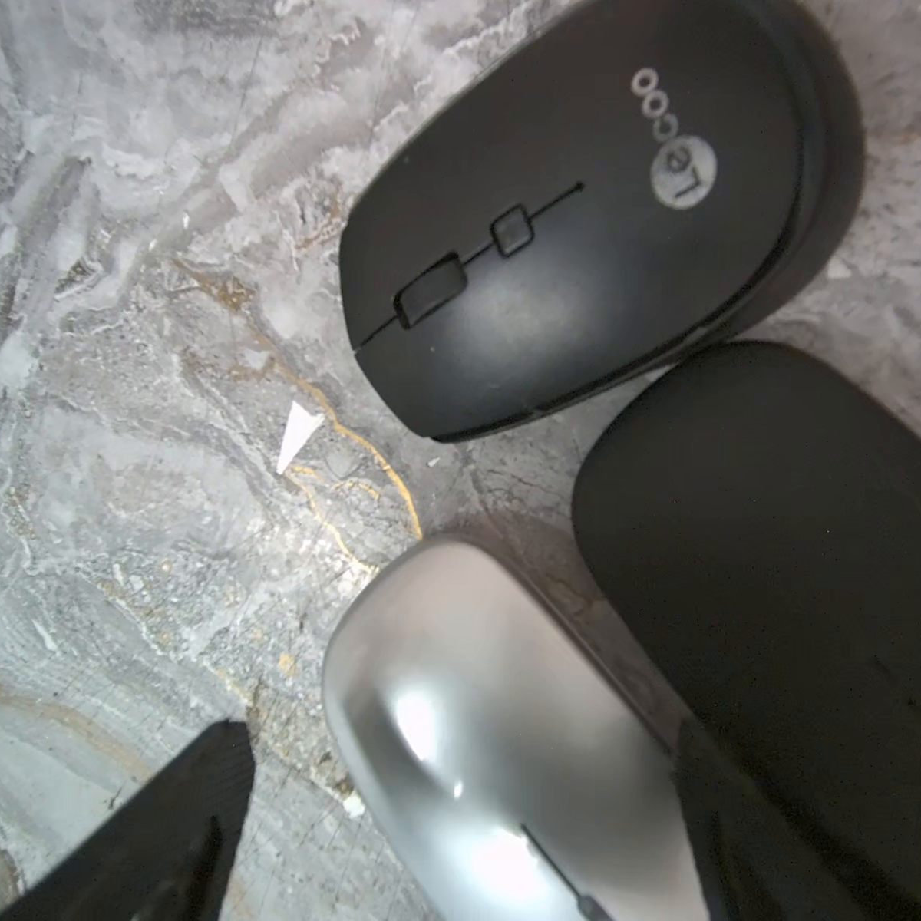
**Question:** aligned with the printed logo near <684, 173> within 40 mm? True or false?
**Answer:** false

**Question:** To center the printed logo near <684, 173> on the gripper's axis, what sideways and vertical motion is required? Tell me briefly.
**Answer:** Go 32 mm right and 88 mm up.

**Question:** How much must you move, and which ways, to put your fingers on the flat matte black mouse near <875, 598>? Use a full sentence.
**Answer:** The fingertips will meet the flat matte black mouse near <875, 598> after a gripper-frame move of 67 mm right, 30 mm up and 4 mm forward.

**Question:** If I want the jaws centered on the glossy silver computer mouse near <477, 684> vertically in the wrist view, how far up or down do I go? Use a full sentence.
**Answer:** The gripper's vertical error to the glossy silver computer mouse near <477, 684>, expressed in its own frame, is 1 mm up.

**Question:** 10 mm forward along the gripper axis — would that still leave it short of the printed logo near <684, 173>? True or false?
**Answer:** true

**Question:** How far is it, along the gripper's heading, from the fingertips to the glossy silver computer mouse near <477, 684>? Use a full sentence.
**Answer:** The forward distance from the fingertips along the approach axis to the glossy silver computer mouse near <477, 684> is 12 mm.

